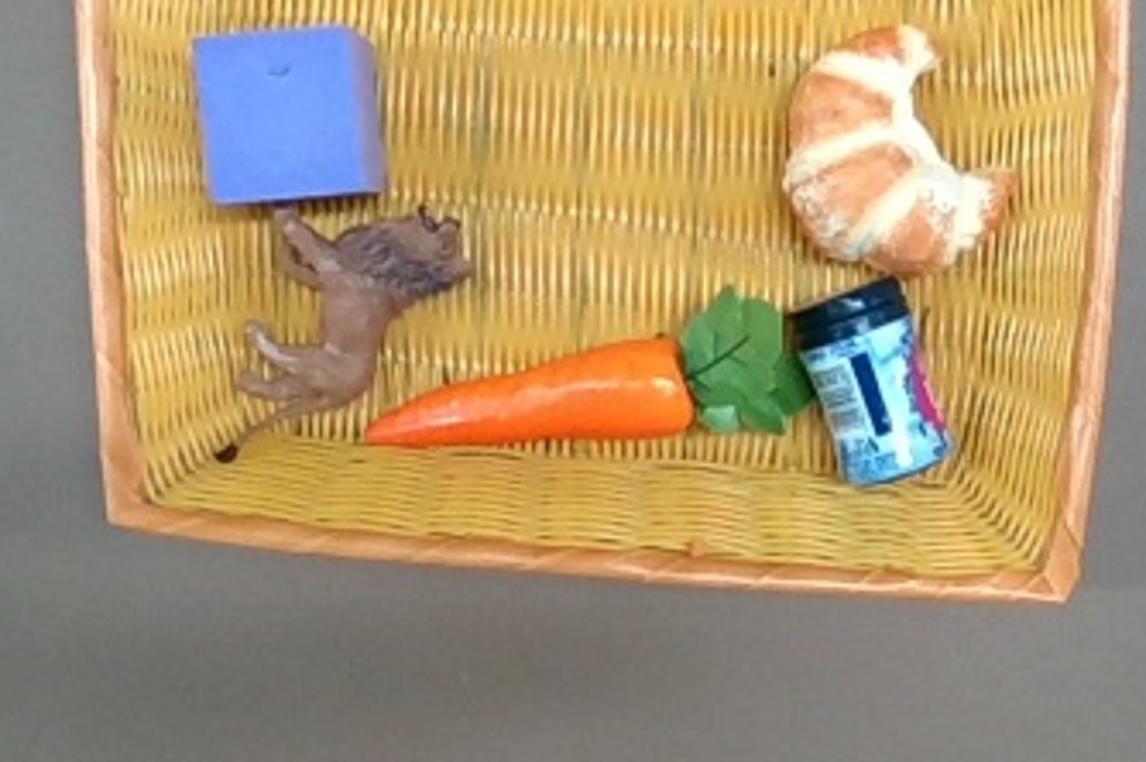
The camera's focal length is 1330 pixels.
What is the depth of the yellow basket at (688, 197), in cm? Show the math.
Actual size ≈ 39.4 cm
Edges: (83, 157), (1117, 226)
Size in pixels = √((1117 - 83)² + (226 - 157)²) = 1036 px
Depth = focal length × actual size / size in pixels = 1330 × 39.4 / 1036 = 50.6 cm
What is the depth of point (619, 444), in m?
0.571
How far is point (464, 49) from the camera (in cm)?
55.1
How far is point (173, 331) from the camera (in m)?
0.541
